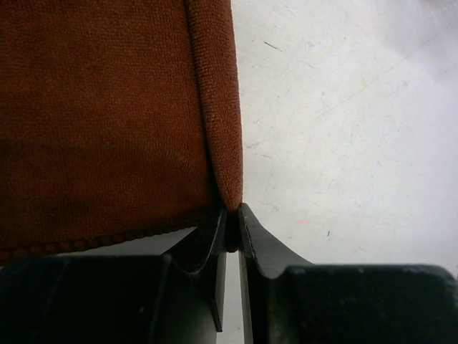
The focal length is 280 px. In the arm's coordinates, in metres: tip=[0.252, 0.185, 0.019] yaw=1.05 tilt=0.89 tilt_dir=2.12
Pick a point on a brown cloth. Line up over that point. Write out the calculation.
Brown cloth: at (122, 136)
Spot straight below the gripper: (232, 210)
Offset right in the image: about -0.053 m
Offset up in the image: about 0.039 m
Image right, in the arm's axes = (cos(yaw), sin(yaw)) = (cos(1.05), sin(1.05)) = (0.498, 0.867)
Image up, in the arm's axes = (-sin(yaw), cos(yaw)) = (-0.867, 0.498)
Move = offset right * image right + offset up * image up = -0.053 * (0.498, 0.867) + 0.039 * (-0.867, 0.498) = (-0.060, -0.027) m
Goal = tip + move = (0.252, 0.185) + (-0.060, -0.027) = (0.192, 0.158) m
Distance to move = sqrt((-0.060)^2 + (-0.027)^2) = 0.066 m
Already lined up (within 0.02 m)? 0.066 >= 0.02, so no
